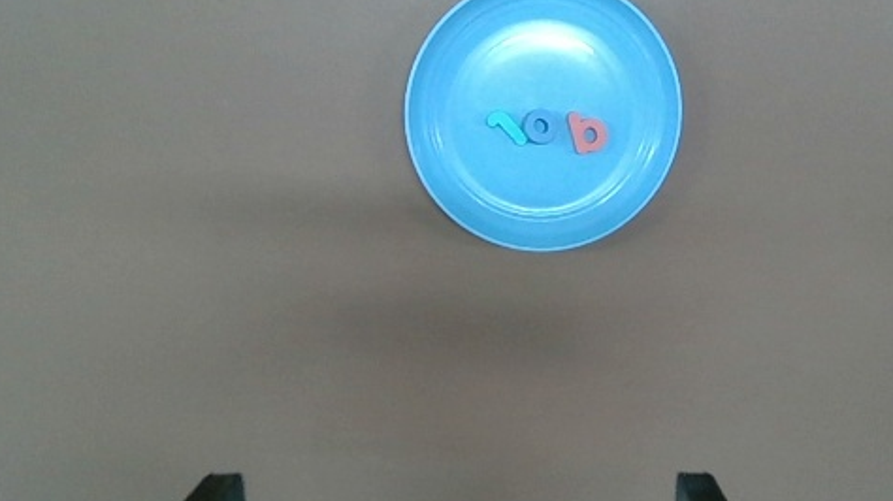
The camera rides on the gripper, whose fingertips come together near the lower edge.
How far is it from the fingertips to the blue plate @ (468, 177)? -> 38.9 cm.
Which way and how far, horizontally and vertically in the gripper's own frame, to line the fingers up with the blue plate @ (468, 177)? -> Left by 2.1 cm, then up by 5.5 cm.
